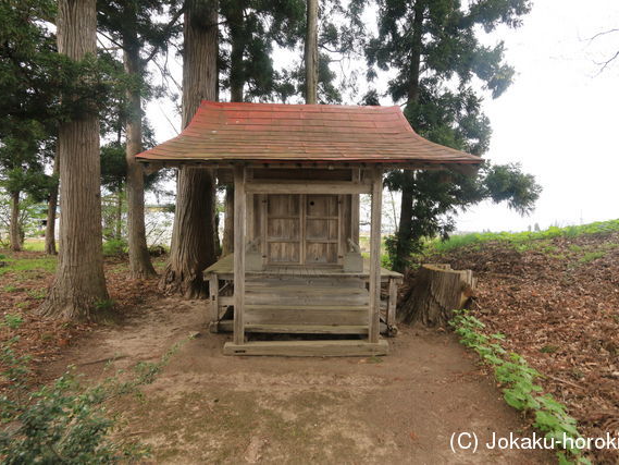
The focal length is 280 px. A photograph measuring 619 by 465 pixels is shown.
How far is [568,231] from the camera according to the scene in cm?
887

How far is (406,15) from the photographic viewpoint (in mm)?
7807

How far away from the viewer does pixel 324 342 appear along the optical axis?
171 inches

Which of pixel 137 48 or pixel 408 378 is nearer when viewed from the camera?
pixel 408 378

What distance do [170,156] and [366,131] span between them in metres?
3.36

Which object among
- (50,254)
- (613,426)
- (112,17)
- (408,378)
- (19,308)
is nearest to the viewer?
(613,426)

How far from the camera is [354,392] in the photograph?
3.37m

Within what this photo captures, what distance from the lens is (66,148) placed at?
4.74 metres

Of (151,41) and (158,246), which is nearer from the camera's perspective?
(151,41)

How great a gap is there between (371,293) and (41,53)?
223 inches

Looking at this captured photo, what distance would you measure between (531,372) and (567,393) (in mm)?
317

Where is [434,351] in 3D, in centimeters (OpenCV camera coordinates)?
(193, 184, 443)

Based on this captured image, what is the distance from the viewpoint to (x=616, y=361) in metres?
3.45

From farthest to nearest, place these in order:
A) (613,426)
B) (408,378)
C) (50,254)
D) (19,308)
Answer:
(50,254) > (19,308) > (408,378) > (613,426)

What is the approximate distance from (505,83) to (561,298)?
5.27m

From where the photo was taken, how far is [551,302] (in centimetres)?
508

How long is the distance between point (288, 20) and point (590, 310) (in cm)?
937

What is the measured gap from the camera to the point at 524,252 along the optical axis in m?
7.94

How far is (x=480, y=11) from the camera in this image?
7091 mm

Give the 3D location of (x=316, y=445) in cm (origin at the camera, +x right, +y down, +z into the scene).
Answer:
(6, 193, 257)

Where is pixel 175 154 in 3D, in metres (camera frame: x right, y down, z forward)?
(-1.85, -1.08, 3.89)

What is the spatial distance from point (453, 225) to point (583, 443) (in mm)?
6095

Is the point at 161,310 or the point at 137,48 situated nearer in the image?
the point at 161,310
